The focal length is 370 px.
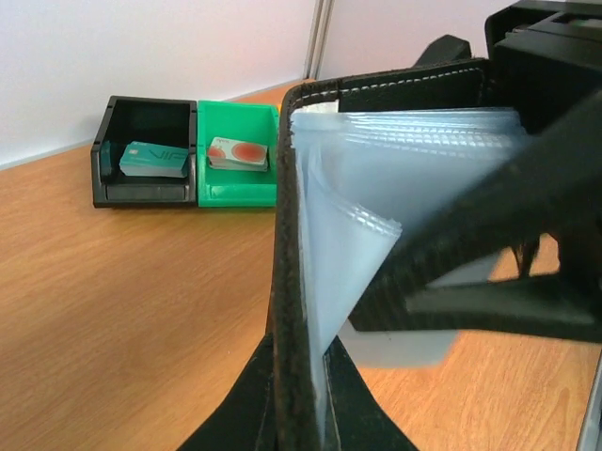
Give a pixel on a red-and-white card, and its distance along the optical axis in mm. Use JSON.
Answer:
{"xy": [240, 153], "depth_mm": 566}

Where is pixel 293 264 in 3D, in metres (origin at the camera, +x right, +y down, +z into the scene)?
(-0.001, 0.008, 0.071)

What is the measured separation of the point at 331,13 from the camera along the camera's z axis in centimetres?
81.3

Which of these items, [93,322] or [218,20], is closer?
[93,322]

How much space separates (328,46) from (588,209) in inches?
34.74

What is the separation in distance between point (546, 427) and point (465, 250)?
390mm

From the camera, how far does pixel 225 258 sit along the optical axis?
443mm

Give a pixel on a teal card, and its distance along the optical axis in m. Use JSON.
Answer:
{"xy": [155, 161], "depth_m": 0.528}

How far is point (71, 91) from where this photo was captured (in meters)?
0.53

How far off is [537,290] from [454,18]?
70.3 cm

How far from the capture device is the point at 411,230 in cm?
9.2

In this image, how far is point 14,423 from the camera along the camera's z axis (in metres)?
0.29

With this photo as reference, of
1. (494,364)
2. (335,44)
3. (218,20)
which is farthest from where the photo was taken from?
(335,44)

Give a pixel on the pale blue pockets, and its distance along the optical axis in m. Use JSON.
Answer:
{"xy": [375, 188], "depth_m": 0.091}

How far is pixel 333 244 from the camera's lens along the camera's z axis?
0.09 meters

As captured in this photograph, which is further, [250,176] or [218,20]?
[218,20]

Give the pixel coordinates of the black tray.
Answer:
[114, 178]

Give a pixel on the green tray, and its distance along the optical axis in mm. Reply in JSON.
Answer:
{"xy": [213, 188], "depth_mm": 466}

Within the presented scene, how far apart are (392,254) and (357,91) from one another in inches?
1.69

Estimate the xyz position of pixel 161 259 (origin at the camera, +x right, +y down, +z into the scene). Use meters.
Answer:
(-0.159, 0.043, 0.427)

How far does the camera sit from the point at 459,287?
0.10 meters

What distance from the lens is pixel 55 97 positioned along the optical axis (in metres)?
0.52
